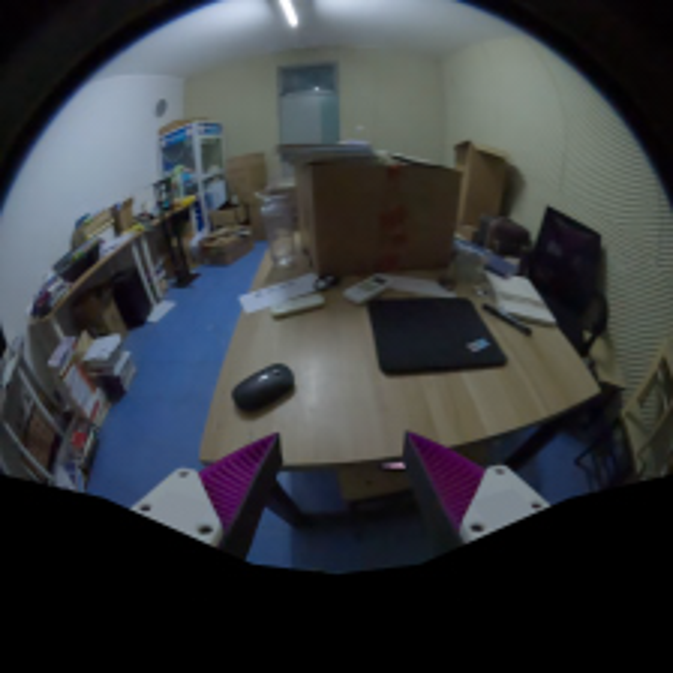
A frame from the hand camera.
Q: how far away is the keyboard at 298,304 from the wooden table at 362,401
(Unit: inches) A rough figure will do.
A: 11 inches
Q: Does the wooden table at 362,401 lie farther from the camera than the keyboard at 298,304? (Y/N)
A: N
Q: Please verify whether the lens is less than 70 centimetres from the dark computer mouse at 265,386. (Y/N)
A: Y
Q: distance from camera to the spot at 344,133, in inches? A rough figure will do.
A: 108 inches
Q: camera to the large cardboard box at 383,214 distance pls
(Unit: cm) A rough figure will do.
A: 60 centimetres
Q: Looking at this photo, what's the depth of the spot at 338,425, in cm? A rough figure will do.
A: 35 centimetres
